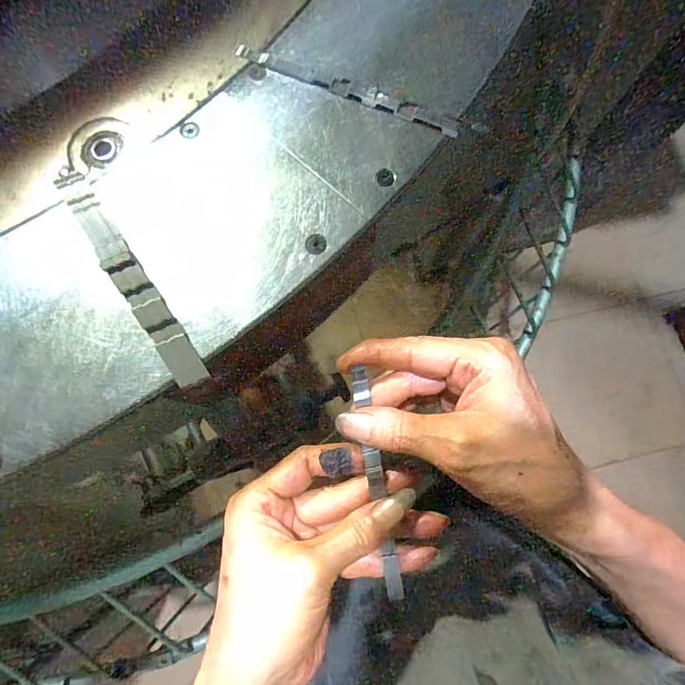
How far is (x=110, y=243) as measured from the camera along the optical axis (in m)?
0.231

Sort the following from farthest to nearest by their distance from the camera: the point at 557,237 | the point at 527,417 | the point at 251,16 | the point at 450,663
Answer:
the point at 557,237 → the point at 251,16 → the point at 450,663 → the point at 527,417

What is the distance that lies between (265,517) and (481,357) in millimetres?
144

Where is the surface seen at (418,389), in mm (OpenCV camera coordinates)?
(43, 27, 249)

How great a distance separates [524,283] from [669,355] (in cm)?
105.0

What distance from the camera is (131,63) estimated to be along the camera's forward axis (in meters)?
0.259

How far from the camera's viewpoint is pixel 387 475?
0.253 m

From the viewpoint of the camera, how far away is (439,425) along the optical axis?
223mm

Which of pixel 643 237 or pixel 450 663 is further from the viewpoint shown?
pixel 643 237

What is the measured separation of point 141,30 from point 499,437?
1.013 ft

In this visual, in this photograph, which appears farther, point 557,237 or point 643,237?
point 643,237

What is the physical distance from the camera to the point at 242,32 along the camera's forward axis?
0.865ft

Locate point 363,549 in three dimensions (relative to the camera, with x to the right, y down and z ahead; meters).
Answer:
(0.011, 0.110, 0.233)

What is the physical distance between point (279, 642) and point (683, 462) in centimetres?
158.3

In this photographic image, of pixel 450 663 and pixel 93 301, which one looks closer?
pixel 450 663

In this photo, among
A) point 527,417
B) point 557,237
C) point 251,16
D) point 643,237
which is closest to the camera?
point 527,417

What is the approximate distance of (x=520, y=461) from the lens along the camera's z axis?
21.0 cm

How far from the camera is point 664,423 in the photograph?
1387mm

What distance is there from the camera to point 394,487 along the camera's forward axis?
25.0 centimetres

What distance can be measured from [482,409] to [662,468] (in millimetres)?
1542

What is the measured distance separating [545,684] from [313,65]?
35.6 centimetres

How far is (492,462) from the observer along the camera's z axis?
210 mm

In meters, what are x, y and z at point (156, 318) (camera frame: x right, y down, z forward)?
(-0.095, -0.012, 0.223)
